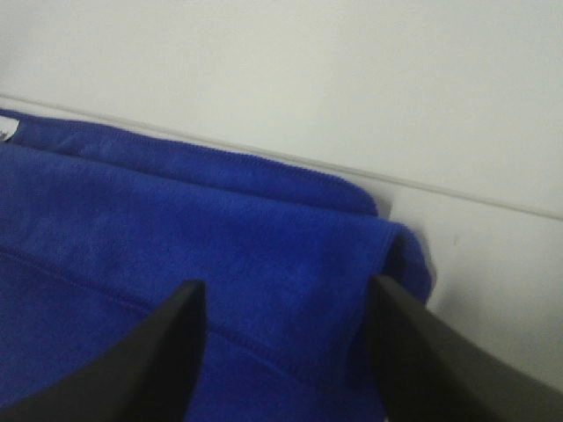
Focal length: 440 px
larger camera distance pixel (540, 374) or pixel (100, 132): pixel (100, 132)
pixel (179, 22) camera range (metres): 0.29
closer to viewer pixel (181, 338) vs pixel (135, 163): pixel (181, 338)
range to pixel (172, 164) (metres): 0.24
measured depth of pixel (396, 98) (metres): 0.21
